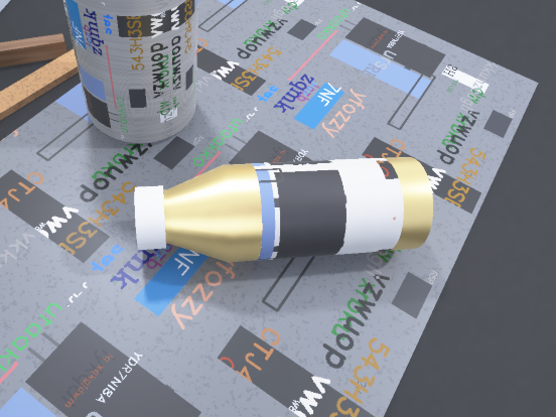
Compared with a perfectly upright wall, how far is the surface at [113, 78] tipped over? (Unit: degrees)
0 deg
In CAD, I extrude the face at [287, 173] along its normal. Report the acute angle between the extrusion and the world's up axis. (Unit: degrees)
13 deg
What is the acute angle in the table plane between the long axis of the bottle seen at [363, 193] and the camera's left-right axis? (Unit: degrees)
10 deg
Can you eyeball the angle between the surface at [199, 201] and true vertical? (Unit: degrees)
64 deg
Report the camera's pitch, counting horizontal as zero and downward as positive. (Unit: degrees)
55 deg
